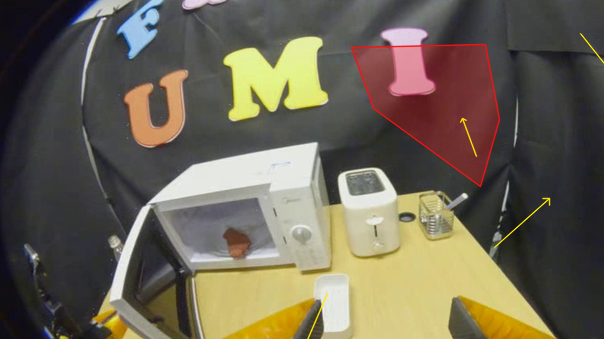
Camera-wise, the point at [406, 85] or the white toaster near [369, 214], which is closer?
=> white toaster near [369, 214]
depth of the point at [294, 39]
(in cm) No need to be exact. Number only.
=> 82
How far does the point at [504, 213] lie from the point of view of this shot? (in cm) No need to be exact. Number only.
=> 86
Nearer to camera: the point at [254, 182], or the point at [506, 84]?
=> point at [254, 182]
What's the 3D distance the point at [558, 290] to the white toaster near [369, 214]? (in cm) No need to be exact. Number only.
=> 80
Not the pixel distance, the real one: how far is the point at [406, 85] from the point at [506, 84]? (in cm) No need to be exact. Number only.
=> 40
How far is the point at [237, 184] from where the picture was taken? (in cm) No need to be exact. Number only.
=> 53
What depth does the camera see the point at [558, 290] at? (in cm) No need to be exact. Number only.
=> 44
